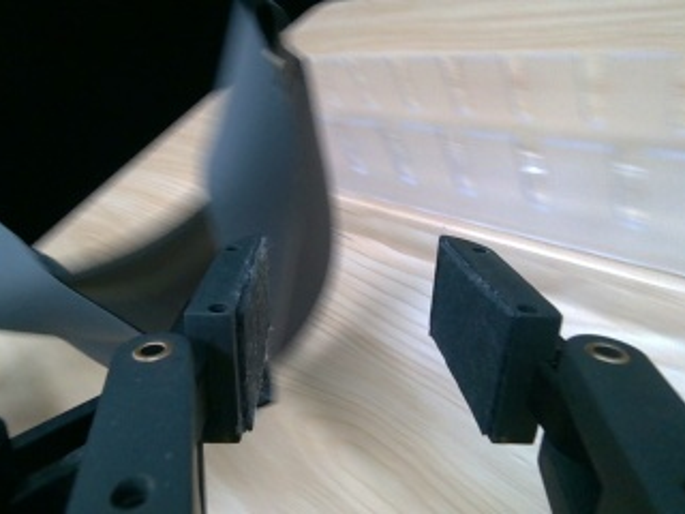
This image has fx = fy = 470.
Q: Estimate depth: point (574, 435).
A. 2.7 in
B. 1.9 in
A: A. 2.7 in
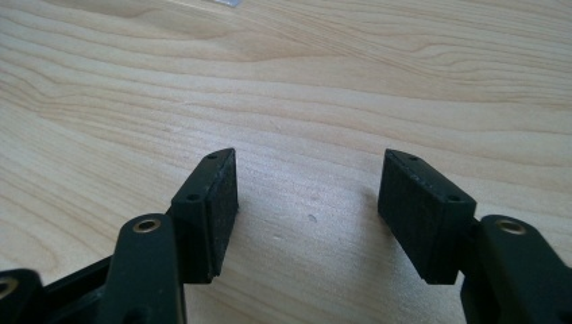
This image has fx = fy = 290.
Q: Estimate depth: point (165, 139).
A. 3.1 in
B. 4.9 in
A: B. 4.9 in
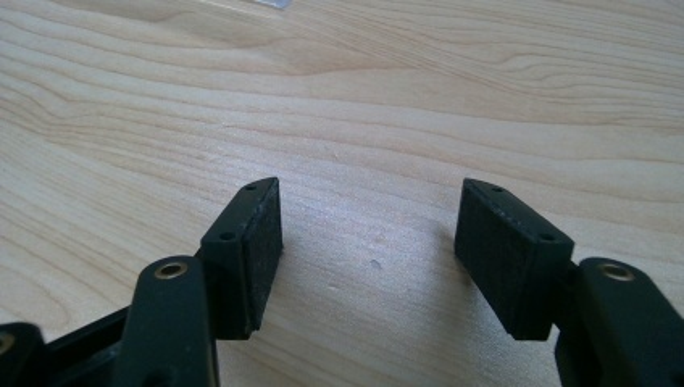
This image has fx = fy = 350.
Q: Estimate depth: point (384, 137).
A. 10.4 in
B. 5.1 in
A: B. 5.1 in
